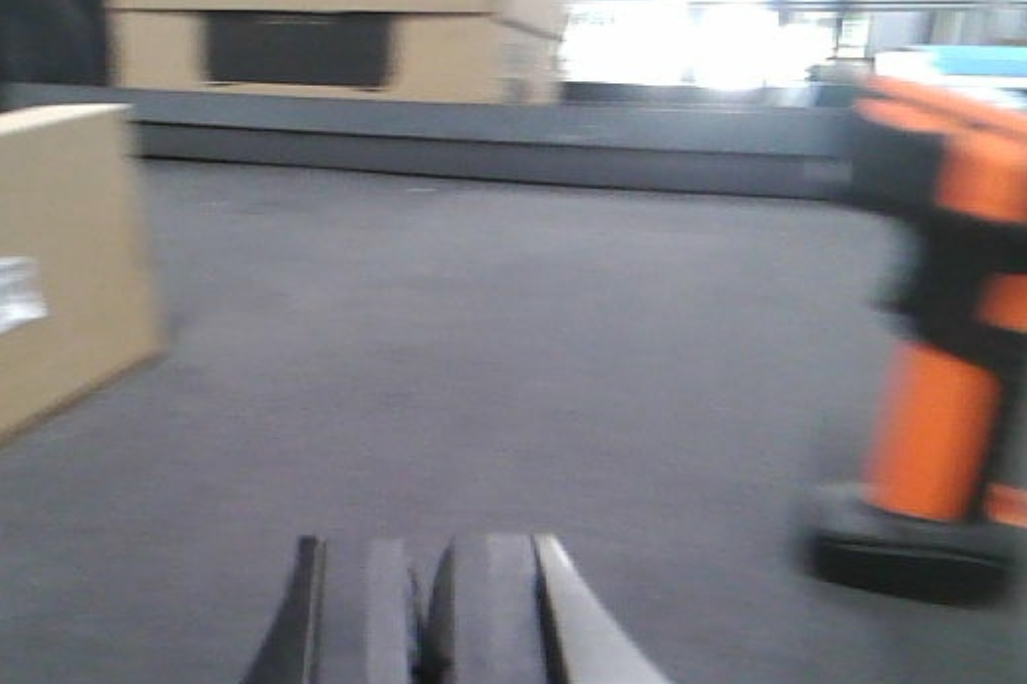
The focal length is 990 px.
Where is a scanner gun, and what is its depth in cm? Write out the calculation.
Pixel: (952, 346)
Endpoints: (912, 597), (966, 94)
Span in pixels = sqrt((966 - 912)^2 + (597 - 94)^2) = 506 px
Real span: about 17.9 cm
Depth = focal length * real span / span in pixels = 990 * 17.9 / 506 = 35.0 cm
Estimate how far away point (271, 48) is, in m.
1.121
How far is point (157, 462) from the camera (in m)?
0.493
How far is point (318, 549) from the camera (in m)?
0.111
